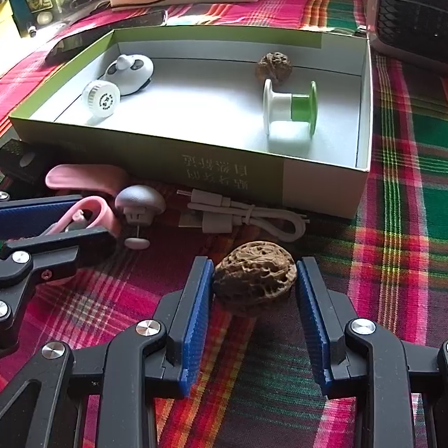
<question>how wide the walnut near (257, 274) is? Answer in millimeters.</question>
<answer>31 mm</answer>
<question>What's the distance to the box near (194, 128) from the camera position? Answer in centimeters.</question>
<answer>The box near (194, 128) sits about 20.9 cm away.</answer>
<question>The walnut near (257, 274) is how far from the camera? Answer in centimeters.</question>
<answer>Close to 10.6 cm.</answer>
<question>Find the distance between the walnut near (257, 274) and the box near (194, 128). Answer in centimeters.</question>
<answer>approx 13.0 cm</answer>
